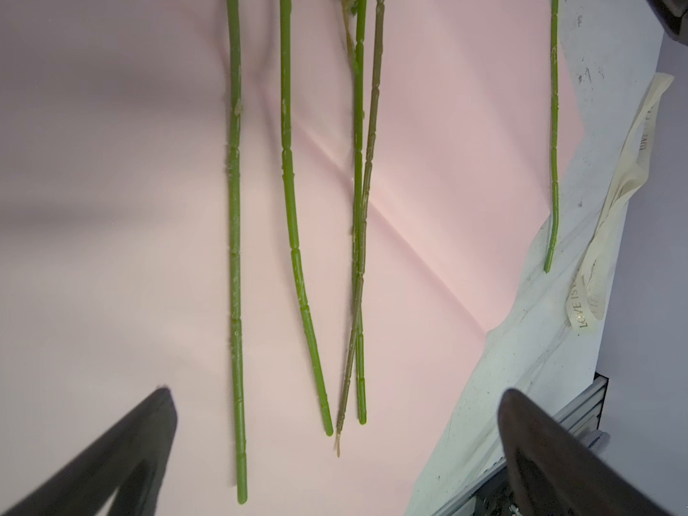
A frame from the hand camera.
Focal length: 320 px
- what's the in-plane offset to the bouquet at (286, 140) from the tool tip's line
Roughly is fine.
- left by 0.03 metres; up by 0.05 metres
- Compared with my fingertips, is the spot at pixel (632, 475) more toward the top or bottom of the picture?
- bottom
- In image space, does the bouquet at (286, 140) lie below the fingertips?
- no
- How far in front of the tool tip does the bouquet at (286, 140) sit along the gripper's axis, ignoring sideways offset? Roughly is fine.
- about 0.11 metres
